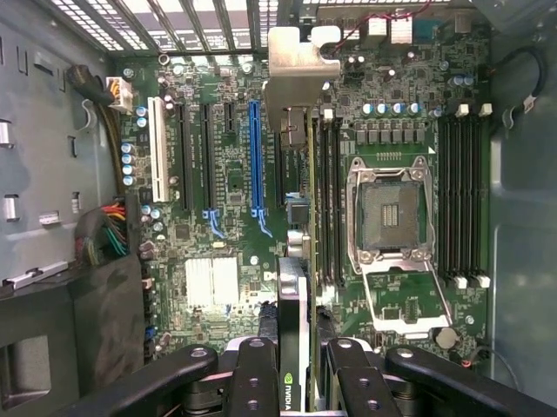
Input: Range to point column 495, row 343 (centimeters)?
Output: 30.5 cm
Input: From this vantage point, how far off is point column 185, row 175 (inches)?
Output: 11.5 in
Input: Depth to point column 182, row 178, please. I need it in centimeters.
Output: 29.3 cm
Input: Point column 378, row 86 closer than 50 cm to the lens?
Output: Yes
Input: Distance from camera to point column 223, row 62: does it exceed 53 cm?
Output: No
